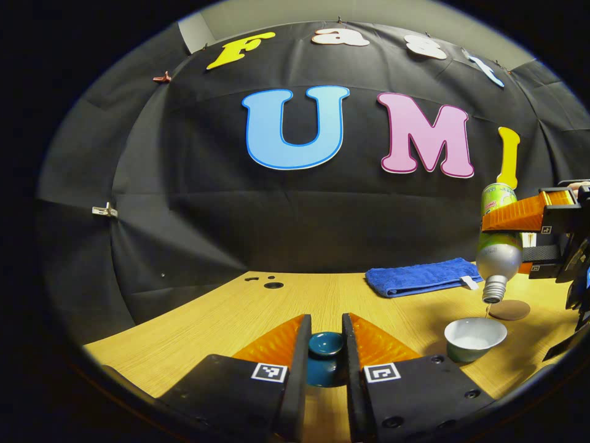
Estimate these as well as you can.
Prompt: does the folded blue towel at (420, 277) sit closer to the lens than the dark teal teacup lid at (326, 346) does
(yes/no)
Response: No.

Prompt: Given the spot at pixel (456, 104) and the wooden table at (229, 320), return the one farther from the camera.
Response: The spot at pixel (456, 104).

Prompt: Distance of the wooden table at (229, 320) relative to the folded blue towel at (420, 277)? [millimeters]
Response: ~480 mm.

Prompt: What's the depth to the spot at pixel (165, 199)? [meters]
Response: ~0.599 m.

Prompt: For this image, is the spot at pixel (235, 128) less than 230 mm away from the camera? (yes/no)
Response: No.

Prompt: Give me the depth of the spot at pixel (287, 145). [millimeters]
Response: ~539 mm.

